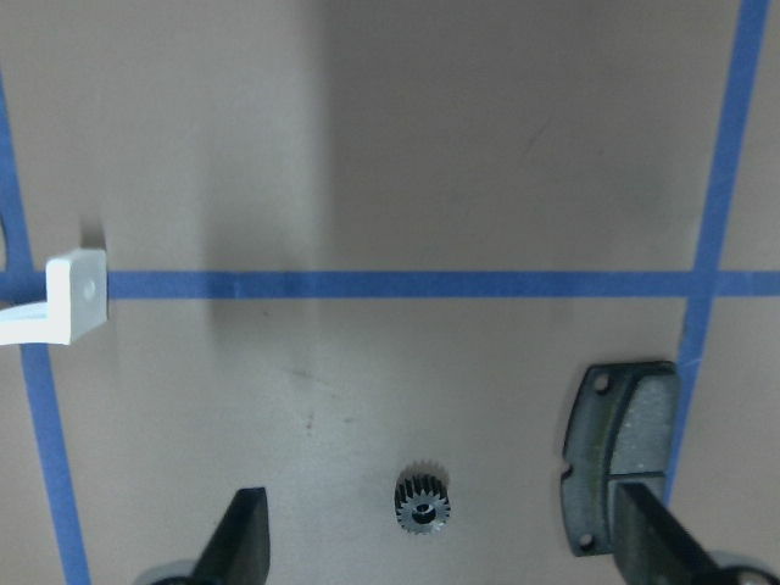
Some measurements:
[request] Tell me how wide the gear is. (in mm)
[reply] 21
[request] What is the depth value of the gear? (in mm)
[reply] 219
